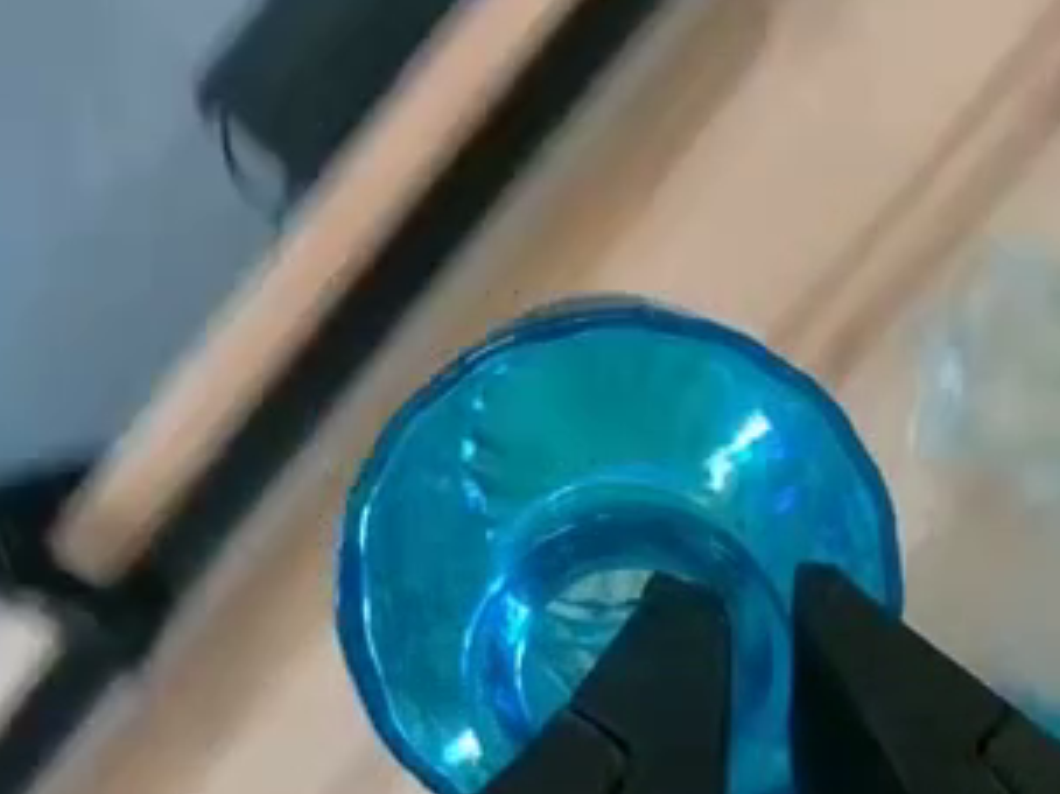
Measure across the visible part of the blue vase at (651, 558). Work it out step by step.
Physical size ≈ 5.7 cm
Opposite edges: (344, 536), (899, 577)
Size in the image = √((899 − 344)² + (577 − 536)²) = 557 px
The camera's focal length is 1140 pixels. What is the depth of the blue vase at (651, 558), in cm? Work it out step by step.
Distance = focal length × physical size / size in the image = 1140 × 5.7 / 557 = 11.7 cm
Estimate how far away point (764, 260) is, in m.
0.344
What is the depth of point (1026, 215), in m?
0.306
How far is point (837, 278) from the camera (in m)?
0.343
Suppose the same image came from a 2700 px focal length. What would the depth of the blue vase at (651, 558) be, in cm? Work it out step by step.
Distance = focal length × physical size / size in the image = 2700 × 5.7 / 557 = 27.6 cm
